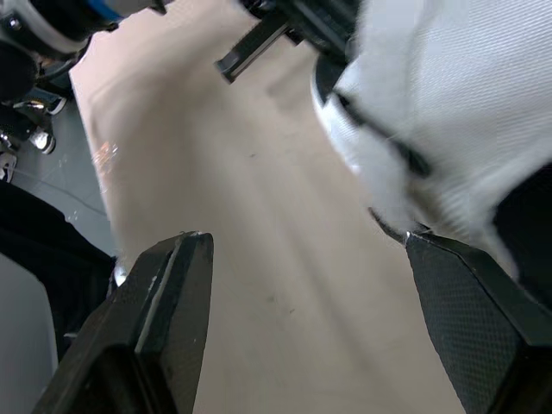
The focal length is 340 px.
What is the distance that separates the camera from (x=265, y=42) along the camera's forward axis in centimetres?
18.6

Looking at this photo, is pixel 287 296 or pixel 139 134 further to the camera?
pixel 139 134

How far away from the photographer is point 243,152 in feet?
0.672

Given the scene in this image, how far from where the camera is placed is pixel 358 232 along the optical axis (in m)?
0.149

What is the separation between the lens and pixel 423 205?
0.090 metres

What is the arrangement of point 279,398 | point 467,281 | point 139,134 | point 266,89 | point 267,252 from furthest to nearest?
point 139,134
point 266,89
point 267,252
point 279,398
point 467,281

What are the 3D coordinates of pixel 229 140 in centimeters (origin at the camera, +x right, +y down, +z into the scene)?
(-2.9, -4.4, 21.5)

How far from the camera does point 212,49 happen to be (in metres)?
0.268

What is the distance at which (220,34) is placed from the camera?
10.67 inches

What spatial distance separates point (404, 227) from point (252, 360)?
88mm

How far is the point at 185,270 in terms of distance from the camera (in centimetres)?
7.1

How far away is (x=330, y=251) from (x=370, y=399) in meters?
0.059

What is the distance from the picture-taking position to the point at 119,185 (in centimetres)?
25.1

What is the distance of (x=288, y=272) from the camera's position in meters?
0.157

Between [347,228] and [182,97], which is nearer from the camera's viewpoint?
[347,228]

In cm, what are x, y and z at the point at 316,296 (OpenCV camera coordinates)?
(1.8, 3.7, 14.6)

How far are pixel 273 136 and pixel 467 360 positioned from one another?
0.154 metres

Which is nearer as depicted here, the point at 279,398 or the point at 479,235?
the point at 479,235

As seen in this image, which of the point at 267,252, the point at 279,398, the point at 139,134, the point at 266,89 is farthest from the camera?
the point at 139,134

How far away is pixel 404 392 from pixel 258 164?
0.432ft

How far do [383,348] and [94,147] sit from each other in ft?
0.916

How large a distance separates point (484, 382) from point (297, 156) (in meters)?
0.138

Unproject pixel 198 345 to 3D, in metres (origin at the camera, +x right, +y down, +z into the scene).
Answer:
(-0.018, 0.032, 0.079)
